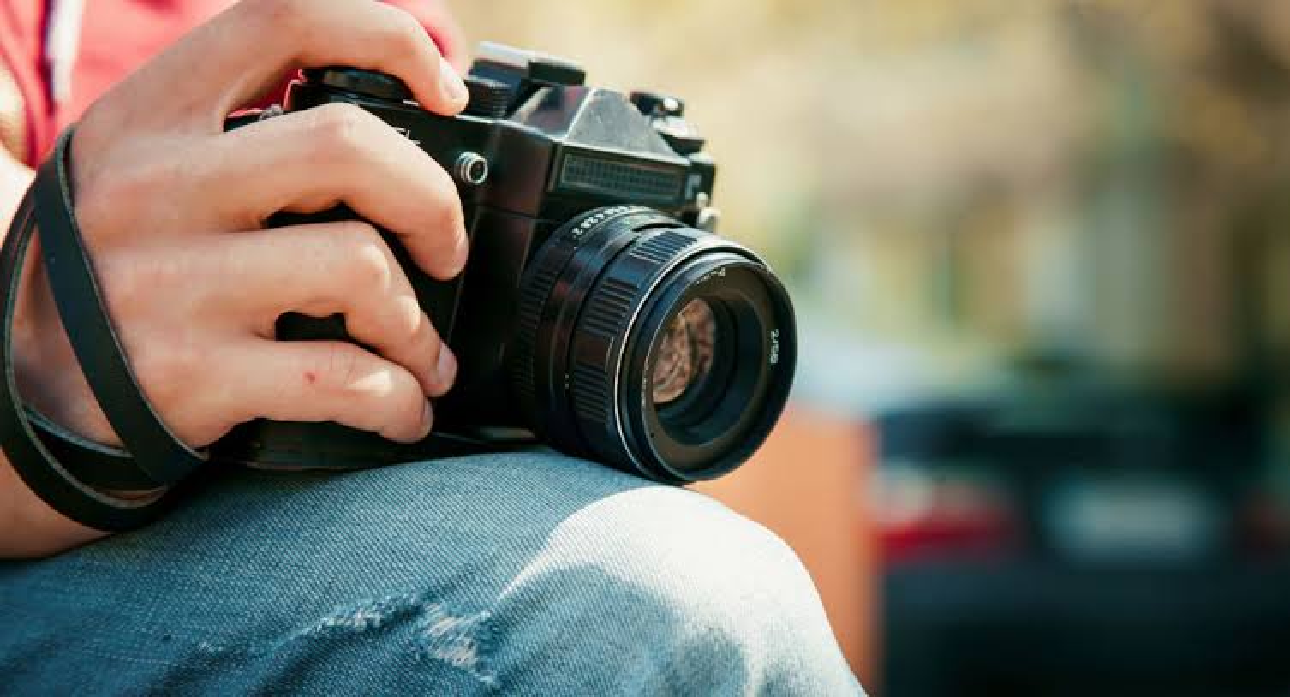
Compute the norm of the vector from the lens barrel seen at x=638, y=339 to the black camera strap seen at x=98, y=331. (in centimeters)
13.4
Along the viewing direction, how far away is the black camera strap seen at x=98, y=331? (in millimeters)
551
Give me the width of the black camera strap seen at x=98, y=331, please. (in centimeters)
1.0
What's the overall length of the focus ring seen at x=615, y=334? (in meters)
0.055
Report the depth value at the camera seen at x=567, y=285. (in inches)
24.7
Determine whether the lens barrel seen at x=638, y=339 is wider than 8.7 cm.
no
